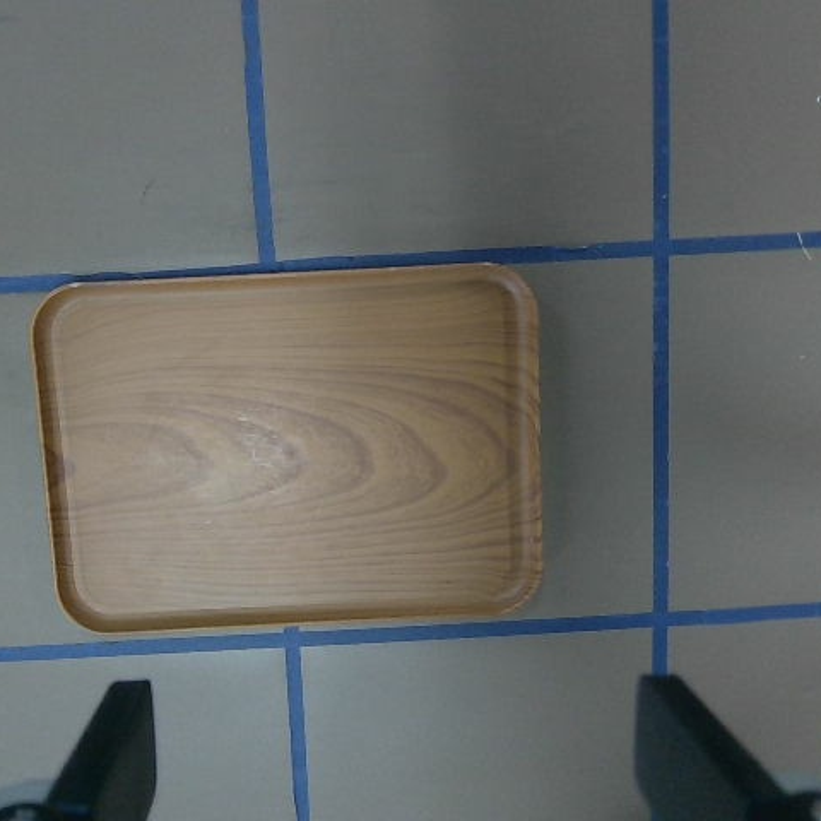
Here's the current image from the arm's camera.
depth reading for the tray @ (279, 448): 19.7 in
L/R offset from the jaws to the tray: left by 1.8 in
